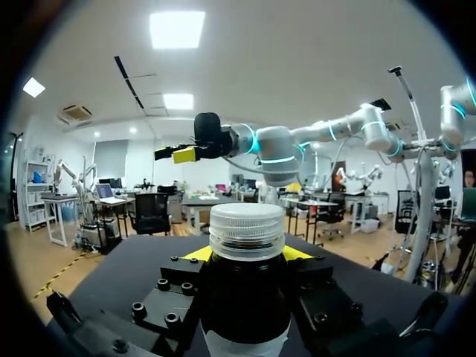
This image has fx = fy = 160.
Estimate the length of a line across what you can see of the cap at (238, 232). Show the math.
Actual size ≈ 4.9 cm
Opposite edges: (209, 232), (284, 232)
Size in pixels = 284 - 209 = 75 px
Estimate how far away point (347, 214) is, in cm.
417.6
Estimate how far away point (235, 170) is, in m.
4.316
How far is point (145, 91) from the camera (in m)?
1.760
